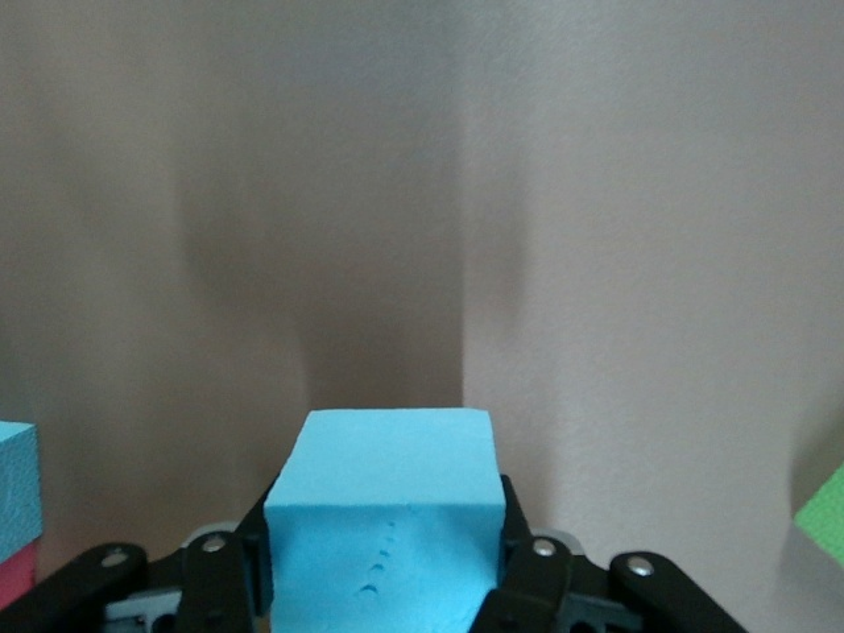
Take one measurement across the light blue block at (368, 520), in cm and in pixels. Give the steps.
True size ~ 5.6 cm
Edges: (267, 520), (503, 520)
Size in the image = 503 - 267 = 236 px
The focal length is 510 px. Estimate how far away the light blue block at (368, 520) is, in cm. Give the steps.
Distance = focal length * true size / size in the image = 510 * 5.6 / 236 = 12.1 cm
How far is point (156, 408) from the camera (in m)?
0.240
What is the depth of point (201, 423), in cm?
24.0
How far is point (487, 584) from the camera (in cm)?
12.5
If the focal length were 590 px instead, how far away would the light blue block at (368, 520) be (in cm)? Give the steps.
Distance = focal length * true size / size in the image = 590 * 5.6 / 236 = 14.0 cm
